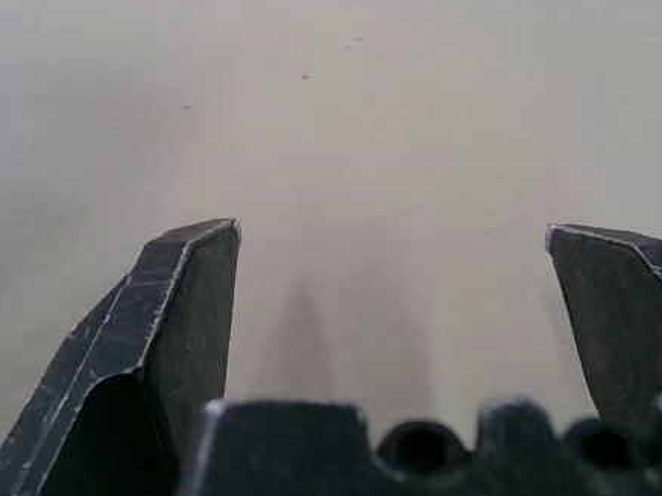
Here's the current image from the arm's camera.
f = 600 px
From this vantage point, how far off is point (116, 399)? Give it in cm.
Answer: 6.2
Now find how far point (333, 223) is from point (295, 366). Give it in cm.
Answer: 4.1
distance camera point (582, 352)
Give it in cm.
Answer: 9.9
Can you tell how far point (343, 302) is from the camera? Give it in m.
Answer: 0.134
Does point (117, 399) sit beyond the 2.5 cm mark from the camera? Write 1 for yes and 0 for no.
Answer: 1
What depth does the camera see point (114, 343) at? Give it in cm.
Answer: 6.4
